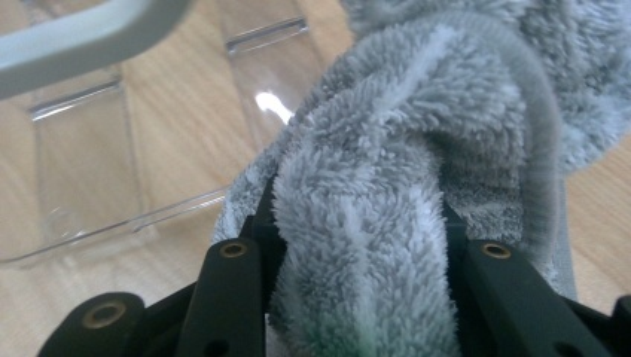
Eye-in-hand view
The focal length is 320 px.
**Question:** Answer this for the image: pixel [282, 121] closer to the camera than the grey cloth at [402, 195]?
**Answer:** no

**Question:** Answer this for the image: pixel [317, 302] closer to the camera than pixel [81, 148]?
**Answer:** yes

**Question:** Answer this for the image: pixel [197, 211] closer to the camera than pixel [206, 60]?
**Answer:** yes

